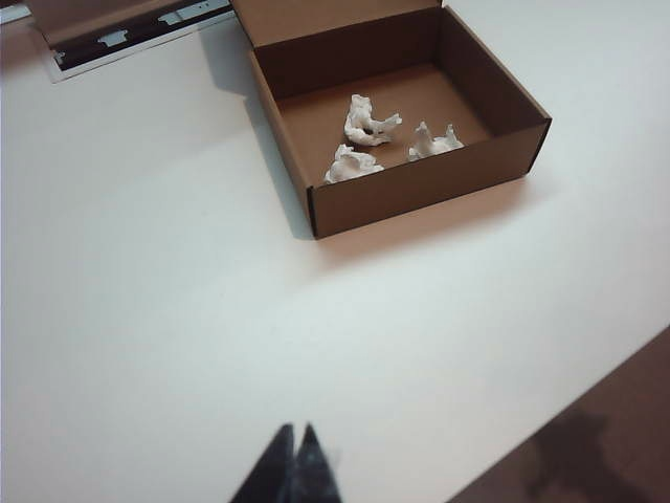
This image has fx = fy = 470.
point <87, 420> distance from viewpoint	13 in
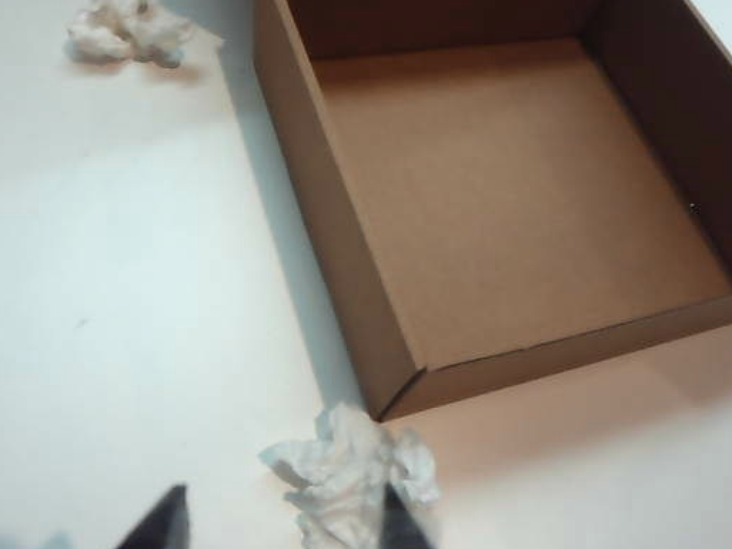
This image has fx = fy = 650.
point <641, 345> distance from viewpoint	11 in
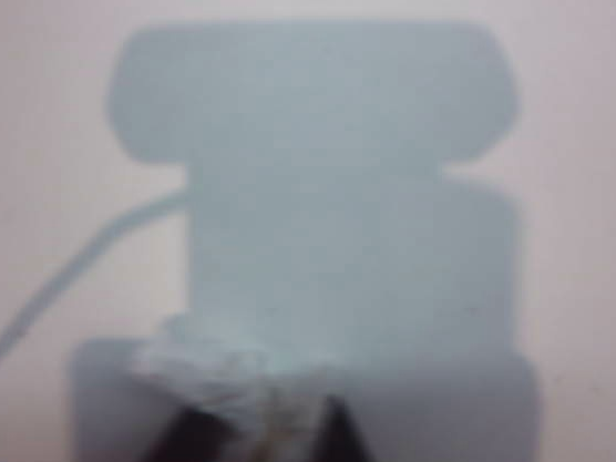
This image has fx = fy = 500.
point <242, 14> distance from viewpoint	4 in
